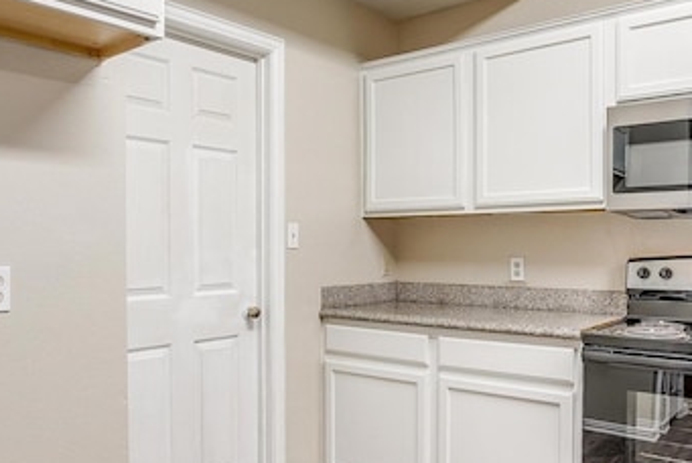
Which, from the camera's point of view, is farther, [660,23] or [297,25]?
[297,25]

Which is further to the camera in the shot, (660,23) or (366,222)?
(366,222)

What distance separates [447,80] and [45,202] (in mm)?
1915

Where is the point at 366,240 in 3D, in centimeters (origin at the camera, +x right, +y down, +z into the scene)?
(10, 5, 338)

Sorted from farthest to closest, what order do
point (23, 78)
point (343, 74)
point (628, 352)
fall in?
point (343, 74), point (628, 352), point (23, 78)

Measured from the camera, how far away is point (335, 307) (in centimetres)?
314

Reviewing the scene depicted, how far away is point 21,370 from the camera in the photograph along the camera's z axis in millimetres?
1641

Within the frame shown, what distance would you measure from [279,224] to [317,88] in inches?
27.6

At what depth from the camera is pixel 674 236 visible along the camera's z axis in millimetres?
2738

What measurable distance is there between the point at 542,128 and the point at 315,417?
63.7 inches

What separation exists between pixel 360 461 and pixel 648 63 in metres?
1.99

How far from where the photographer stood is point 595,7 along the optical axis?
9.77 feet

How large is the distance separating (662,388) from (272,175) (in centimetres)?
169

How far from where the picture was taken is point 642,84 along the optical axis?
8.27ft

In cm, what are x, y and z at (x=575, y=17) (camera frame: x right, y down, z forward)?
(89, -83, 268)

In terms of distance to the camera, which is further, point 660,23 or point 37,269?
point 660,23

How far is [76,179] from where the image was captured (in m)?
1.77

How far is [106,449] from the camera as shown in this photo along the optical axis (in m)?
1.82

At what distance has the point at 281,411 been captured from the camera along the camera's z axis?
2862 mm

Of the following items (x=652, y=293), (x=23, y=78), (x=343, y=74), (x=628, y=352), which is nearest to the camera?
(x=23, y=78)

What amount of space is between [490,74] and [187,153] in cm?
132

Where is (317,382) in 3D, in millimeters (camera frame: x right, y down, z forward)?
(-136, 712, 3067)

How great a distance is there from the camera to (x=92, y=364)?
179 cm
